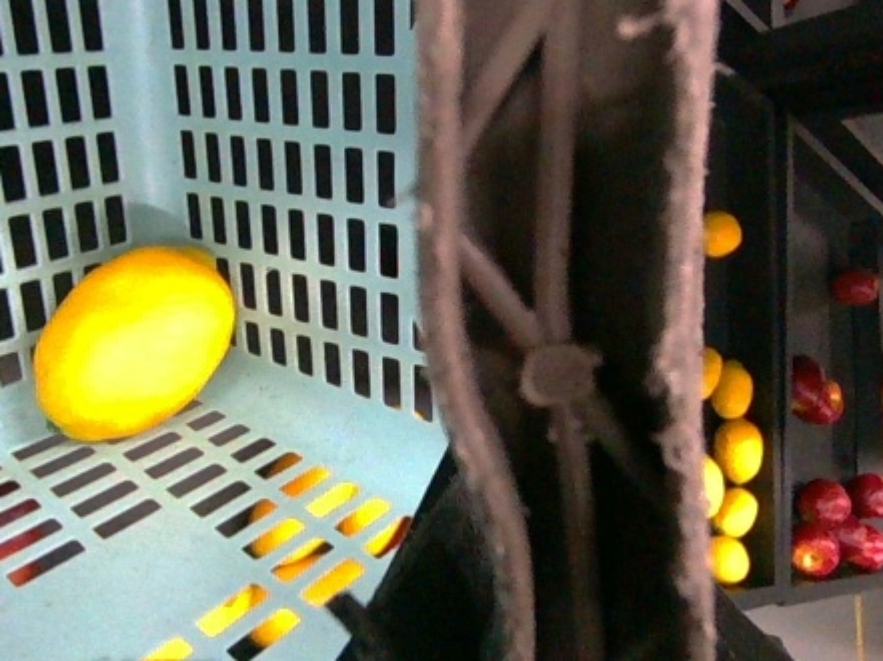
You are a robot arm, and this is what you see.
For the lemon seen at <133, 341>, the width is 8.3 cm.
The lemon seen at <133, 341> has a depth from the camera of 29.4 cm.
